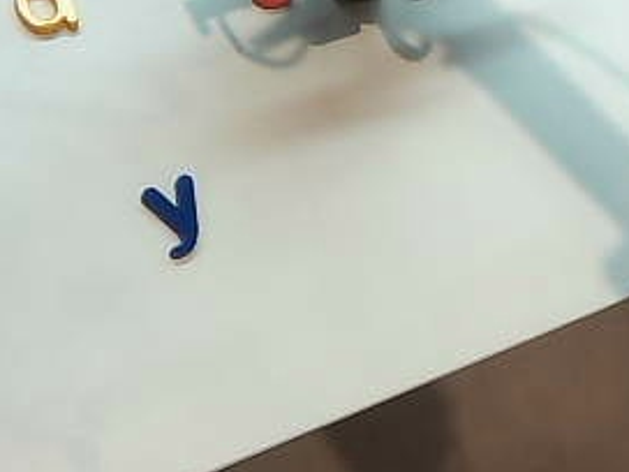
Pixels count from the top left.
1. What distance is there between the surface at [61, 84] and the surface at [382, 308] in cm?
Just about 16.6cm.
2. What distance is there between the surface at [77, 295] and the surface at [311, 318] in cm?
Just about 9.5cm.
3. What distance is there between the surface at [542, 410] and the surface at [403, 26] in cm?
Just about 87.1cm.
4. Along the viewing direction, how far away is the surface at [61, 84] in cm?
Maybe 46.4cm.
